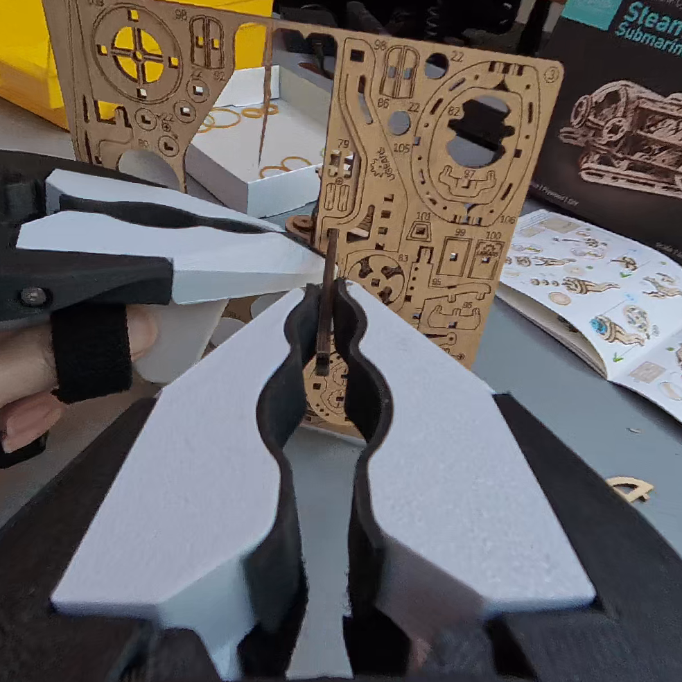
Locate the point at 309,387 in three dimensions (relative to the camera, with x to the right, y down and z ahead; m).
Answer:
(-0.013, 0.018, 0.221)

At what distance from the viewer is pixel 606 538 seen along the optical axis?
0.237ft

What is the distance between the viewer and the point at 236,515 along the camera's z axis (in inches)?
2.93

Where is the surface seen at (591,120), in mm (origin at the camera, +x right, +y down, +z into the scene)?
(203, -181, 458)

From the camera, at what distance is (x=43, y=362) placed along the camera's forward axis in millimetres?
163

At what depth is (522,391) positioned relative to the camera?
0.33m

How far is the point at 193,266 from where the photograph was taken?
6.44 inches

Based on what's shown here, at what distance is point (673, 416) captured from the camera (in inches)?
13.30

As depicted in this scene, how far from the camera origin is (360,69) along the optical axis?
17.1 centimetres

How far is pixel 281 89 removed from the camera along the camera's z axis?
57.7 centimetres

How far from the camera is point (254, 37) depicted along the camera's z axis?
1.955 feet
